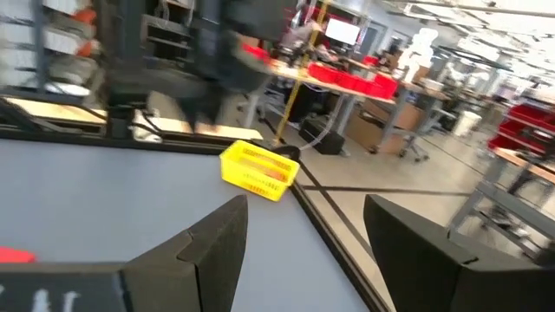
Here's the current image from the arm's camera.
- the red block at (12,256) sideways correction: Left: 30.3 cm.
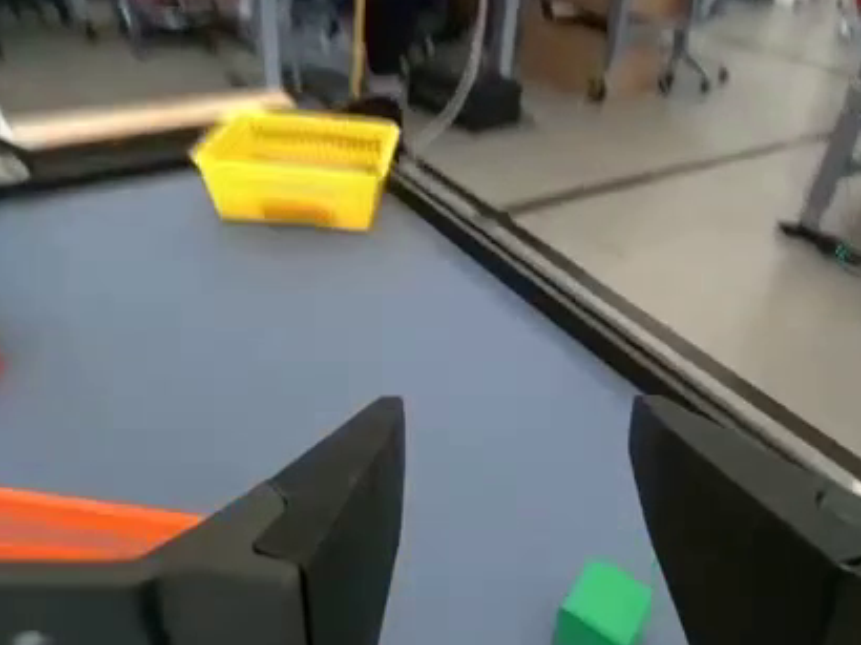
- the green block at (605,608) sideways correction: Right: 4.8 cm.
